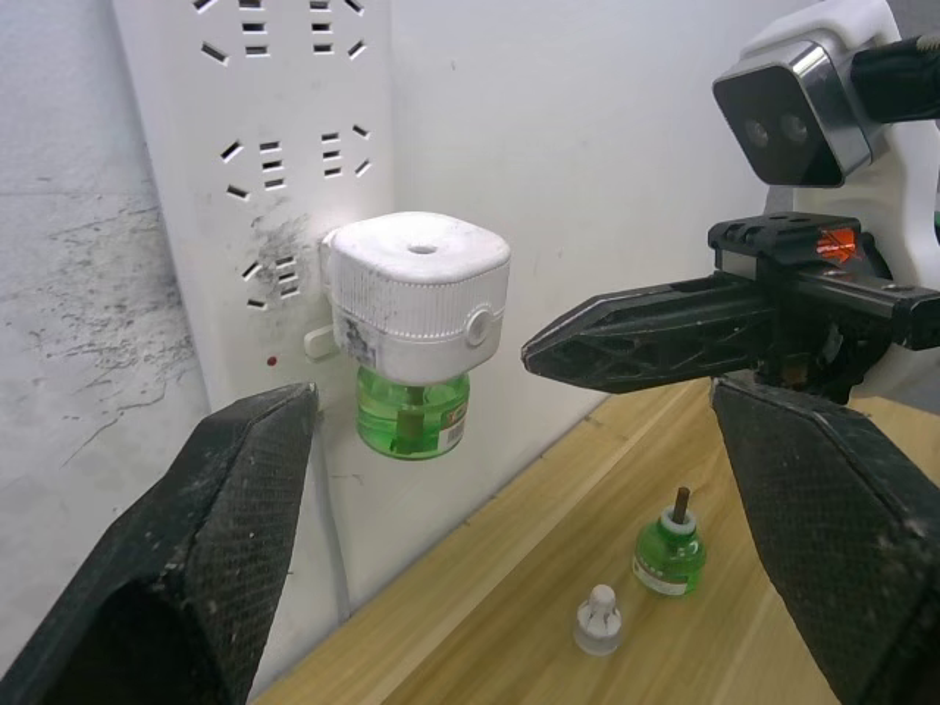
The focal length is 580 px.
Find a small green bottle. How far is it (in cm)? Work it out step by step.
Location: (670, 550)
Opposite edges: (641, 531), (706, 551)
Apparent size = √((706 - 641)² + (551 - 531)²) = 68 px
True size ≈ 4.4 cm
Distance from the camera = focal length × true size / apparent size = 580 × 4.4 / 68 = 37.5 cm
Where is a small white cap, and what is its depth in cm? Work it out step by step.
Location: (598, 624)
Opposite edges: (596, 654), (602, 585)
Apparent size = √((602 - 596)² + (654 - 585)²) = 69 px
True size ≈ 4.2 cm
Distance from the camera = focal length × true size / apparent size = 580 × 4.2 / 69 = 35.3 cm
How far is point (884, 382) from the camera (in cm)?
16.7
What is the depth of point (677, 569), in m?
0.385
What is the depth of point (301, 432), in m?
0.093
